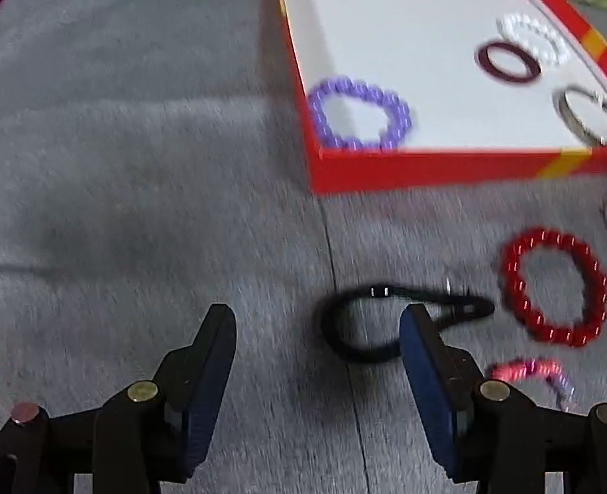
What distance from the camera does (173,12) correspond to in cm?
26.3

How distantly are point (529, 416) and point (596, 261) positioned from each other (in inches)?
5.57

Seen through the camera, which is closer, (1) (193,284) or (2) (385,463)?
(2) (385,463)

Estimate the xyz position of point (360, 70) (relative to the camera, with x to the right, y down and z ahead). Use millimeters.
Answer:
(34, -105, 225)

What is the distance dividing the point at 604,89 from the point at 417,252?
24.1cm

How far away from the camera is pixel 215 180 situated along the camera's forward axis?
0.190 metres

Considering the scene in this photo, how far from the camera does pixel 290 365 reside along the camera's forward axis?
150 mm

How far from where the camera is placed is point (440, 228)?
0.180 metres

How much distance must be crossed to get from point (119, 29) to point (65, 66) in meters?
0.052

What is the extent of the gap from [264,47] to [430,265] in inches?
6.98

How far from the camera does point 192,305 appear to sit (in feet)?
0.521

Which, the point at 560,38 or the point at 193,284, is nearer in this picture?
the point at 193,284

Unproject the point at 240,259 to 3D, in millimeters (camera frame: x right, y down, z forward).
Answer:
(-27, 5, 170)

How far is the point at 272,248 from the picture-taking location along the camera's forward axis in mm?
174

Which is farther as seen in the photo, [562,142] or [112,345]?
[562,142]

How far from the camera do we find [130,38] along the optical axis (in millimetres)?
246

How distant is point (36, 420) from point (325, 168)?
0.140m

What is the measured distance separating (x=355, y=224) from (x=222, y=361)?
96mm

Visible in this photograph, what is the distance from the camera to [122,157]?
0.635 ft

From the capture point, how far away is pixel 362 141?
19.7 centimetres

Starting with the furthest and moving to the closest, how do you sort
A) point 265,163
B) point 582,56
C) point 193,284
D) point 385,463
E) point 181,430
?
point 582,56, point 265,163, point 193,284, point 385,463, point 181,430

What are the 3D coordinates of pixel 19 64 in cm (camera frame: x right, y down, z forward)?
(-21.9, -13.2, 23.1)

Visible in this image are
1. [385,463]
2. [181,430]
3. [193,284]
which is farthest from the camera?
[193,284]
